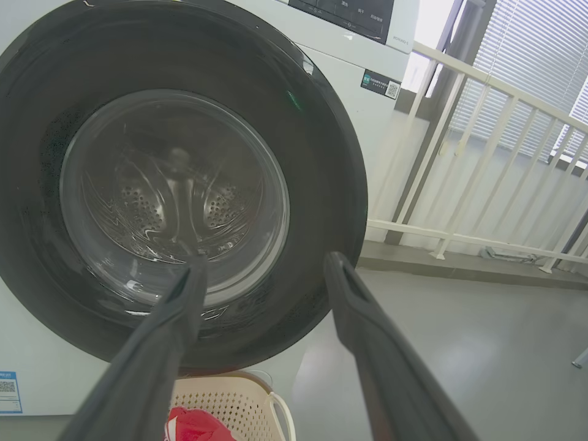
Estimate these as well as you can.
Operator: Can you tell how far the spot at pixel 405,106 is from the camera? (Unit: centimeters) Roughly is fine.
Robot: 148 cm
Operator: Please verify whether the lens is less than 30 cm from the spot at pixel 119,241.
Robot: No
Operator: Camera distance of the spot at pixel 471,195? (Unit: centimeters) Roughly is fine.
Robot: 180 cm
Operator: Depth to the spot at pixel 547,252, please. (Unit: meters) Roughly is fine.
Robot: 2.21 m
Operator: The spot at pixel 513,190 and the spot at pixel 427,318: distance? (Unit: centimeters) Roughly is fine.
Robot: 116 cm
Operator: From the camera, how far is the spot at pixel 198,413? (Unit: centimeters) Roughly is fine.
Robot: 49 cm
